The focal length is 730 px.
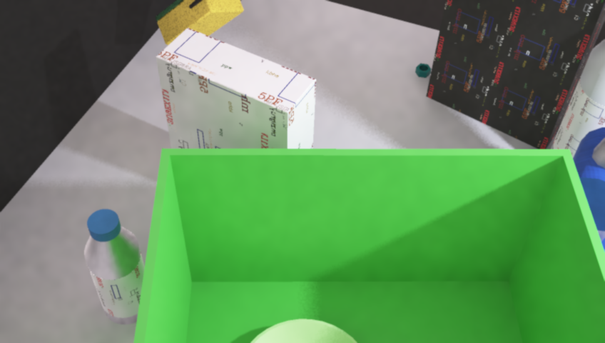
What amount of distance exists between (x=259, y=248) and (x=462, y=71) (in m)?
0.388

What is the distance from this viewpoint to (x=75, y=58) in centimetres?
94.9

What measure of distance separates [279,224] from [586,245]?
297 millimetres

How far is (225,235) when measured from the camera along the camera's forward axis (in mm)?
768

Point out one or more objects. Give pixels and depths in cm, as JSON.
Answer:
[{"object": "bottle", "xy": [115, 266], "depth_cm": 72.1}]

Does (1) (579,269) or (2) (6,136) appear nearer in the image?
(1) (579,269)

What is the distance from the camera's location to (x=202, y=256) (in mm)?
798

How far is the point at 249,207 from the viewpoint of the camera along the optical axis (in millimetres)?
733

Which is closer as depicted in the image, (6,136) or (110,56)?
(6,136)

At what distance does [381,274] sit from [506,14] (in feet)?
1.137

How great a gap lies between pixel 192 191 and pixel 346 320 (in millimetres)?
234

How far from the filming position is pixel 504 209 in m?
0.743

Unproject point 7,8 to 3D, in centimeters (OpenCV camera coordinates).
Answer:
(-32.1, -17.7, 79.8)

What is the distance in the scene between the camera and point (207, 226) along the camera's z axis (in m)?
0.755

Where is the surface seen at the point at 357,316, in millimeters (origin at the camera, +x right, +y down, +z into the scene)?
(61, 160, 812)

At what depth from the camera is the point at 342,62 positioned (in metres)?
1.092

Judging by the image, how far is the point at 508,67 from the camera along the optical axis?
92.9 cm

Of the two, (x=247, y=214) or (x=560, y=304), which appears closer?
(x=560, y=304)
